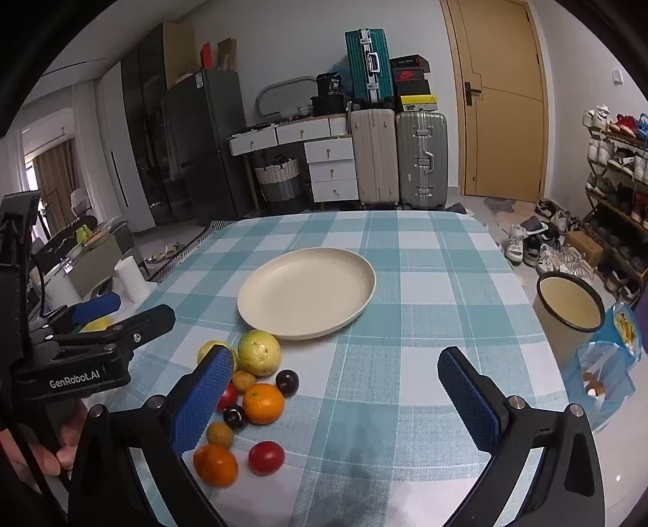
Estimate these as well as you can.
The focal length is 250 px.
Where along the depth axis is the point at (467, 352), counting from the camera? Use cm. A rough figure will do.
24 centimetres
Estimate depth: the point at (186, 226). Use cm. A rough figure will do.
265 centimetres
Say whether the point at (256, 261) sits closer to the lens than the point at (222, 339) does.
Nope
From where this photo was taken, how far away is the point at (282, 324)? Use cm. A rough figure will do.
32 centimetres
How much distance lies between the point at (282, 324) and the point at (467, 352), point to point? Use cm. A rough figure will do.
23 centimetres
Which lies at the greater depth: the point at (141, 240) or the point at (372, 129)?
The point at (141, 240)
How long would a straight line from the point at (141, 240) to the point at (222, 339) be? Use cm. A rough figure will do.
357 centimetres
